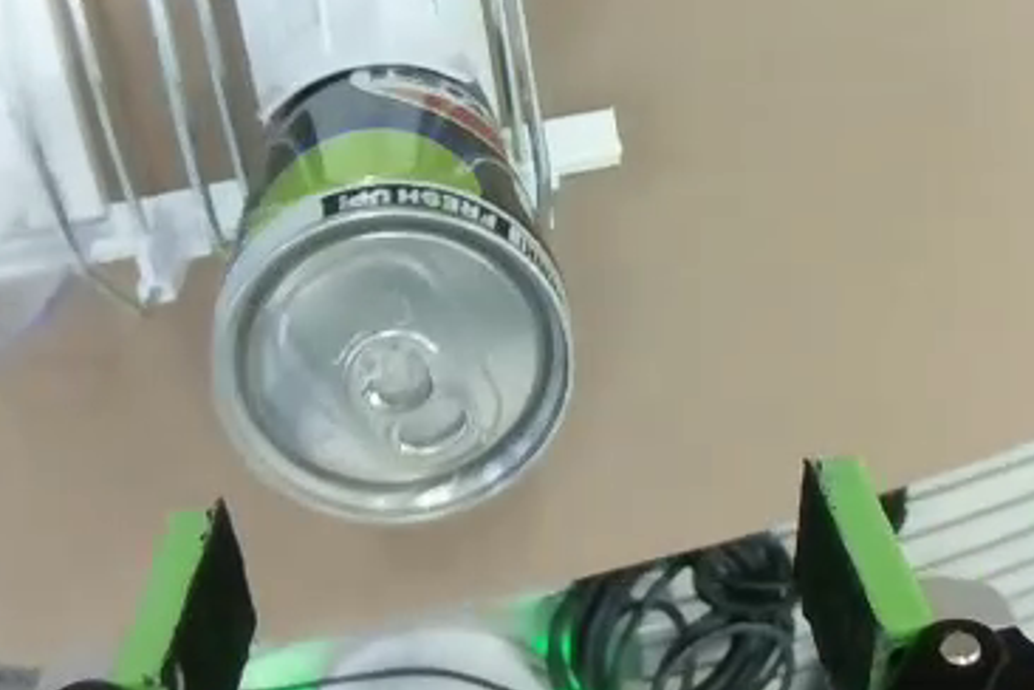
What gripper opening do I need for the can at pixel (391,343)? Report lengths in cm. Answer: 5.0 centimeters
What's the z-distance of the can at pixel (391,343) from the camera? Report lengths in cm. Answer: 14.9 centimeters
